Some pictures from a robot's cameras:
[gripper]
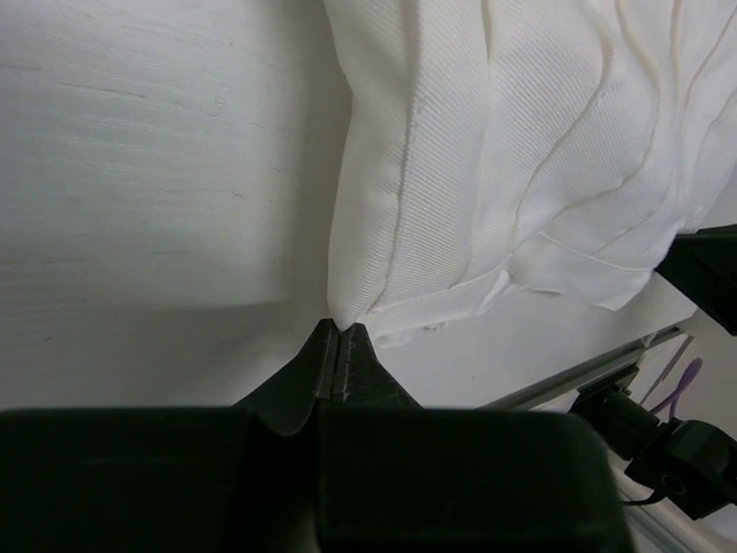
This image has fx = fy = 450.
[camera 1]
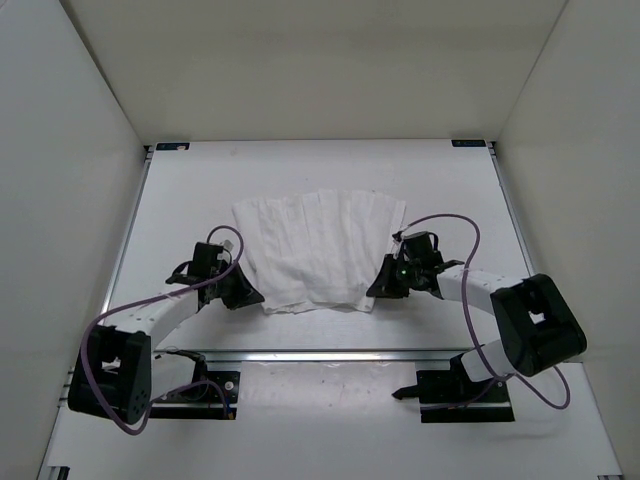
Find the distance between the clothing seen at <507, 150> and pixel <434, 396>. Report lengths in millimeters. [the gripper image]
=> ~164 millimetres
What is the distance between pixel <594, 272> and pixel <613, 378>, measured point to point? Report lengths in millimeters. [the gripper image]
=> ~349 millimetres
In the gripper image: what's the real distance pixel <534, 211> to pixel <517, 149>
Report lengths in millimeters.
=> ~40 millimetres
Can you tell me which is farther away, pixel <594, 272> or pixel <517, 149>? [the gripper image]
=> pixel <594, 272>
